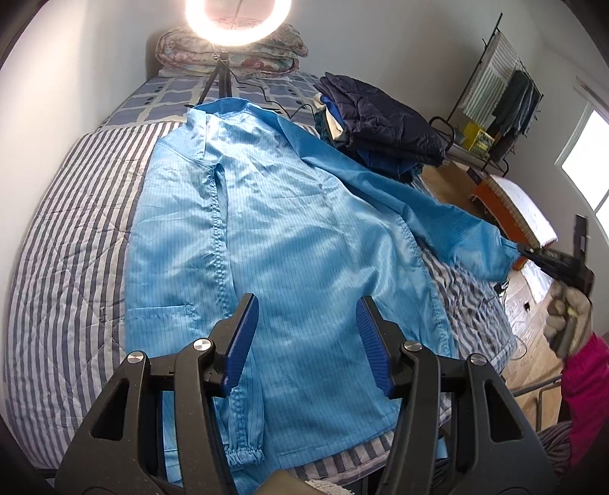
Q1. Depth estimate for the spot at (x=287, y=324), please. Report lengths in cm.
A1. ~26.3 cm

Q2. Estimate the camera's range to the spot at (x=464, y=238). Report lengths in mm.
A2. ~420 mm

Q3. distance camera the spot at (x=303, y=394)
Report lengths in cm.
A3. ~21.7 cm

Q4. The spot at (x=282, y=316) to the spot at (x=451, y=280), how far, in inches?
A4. ~13.7 in

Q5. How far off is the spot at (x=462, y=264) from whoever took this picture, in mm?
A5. ~421 mm

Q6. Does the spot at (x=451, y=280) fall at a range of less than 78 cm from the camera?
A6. Yes

